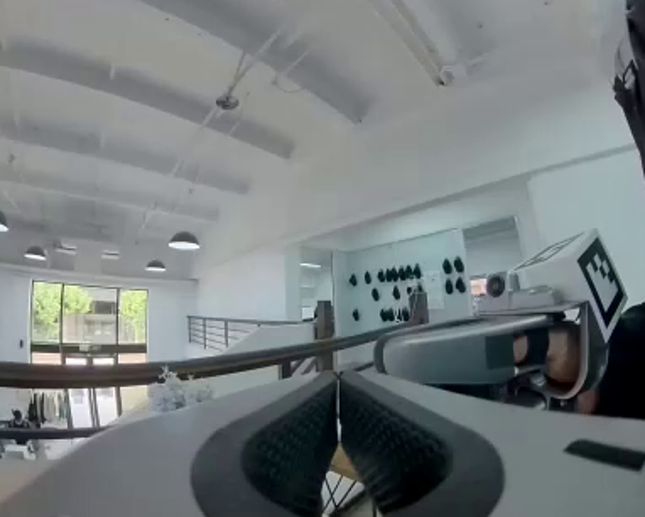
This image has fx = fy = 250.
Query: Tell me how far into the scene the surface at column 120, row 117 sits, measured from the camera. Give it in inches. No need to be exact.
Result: 111 inches.
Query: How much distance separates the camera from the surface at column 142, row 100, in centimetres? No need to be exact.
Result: 250 centimetres.
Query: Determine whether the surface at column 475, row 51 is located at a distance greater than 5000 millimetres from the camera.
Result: Nope.
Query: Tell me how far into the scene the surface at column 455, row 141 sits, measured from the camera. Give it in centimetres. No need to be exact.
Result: 227 centimetres.
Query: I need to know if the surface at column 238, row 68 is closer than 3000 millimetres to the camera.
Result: Yep.
